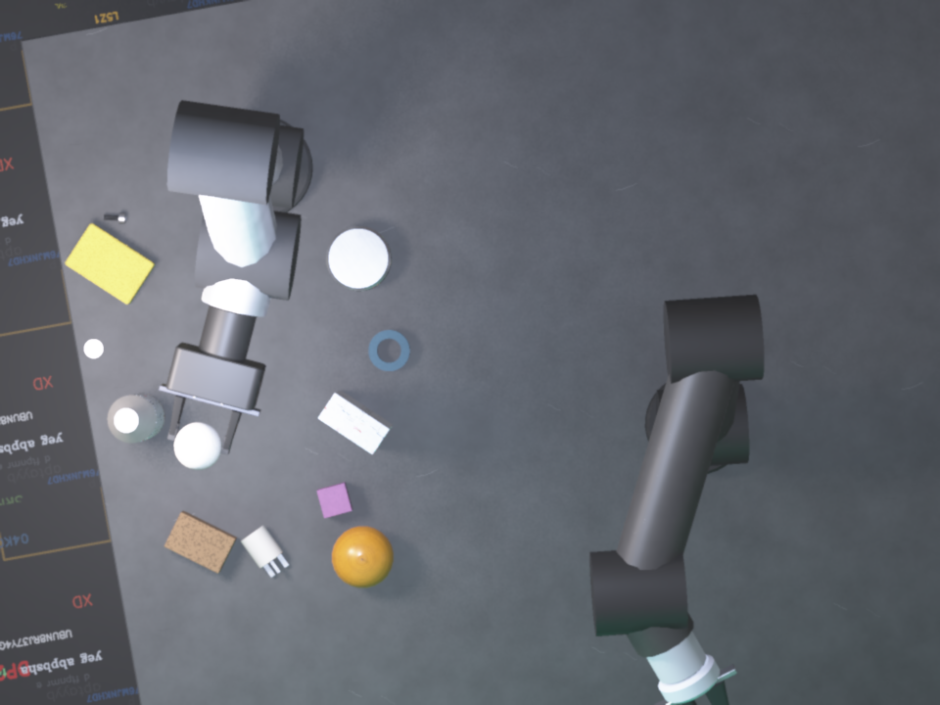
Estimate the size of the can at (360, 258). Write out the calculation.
Physical span: about 8.4 cm
Edges: (326, 258), (391, 258)
Apparent span = 391 - 326 = 65 px
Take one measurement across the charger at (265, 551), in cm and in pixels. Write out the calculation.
Physical span: about 6.2 cm
Edges: (252, 533), (279, 571)
Apparent span = sqrt((279 - 252)^2 + (571 - 533)^2) = 47 px
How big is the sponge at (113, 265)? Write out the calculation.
Physical span: about 10.0 cm
Edges: (77, 242), (141, 284)
Apparent span = sqrt((141 - 77)^2 + (284 - 242)^2) = 77 px
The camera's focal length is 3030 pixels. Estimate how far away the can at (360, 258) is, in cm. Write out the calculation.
Distance from the camera = focal length * physical span / apparent span = 3030 * 8.4 / 65 = 391.6 cm
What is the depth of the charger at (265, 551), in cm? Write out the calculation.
Distance from the camera = focal length * physical span / apparent span = 3030 * 6.2 / 47 = 399.7 cm
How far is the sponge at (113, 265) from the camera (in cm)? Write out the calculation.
Distance from the camera = focal length * physical span / apparent span = 3030 * 10.0 / 77 = 393.5 cm
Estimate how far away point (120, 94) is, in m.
3.982
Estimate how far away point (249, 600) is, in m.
3.986
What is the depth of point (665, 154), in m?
3.982
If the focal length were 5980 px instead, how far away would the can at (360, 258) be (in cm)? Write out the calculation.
Distance from the camera = focal length * physical span / apparent span = 5980 * 8.4 / 65 = 772.8 cm
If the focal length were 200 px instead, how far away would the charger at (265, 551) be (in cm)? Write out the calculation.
Distance from the camera = focal length * physical span / apparent span = 200 * 6.2 / 47 = 26.4 cm
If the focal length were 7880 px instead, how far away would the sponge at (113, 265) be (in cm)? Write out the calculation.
Distance from the camera = focal length * physical span / apparent span = 7880 * 10.0 / 77 = 1023.4 cm
